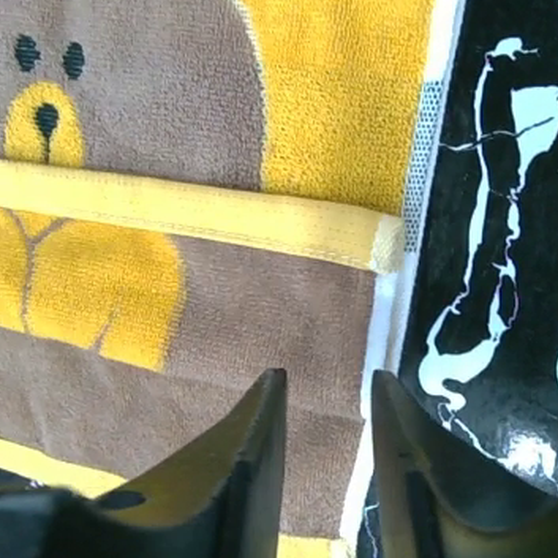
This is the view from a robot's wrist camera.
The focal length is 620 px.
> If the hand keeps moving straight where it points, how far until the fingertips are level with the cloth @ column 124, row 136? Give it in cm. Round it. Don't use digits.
eight centimetres
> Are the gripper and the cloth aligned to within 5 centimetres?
nope
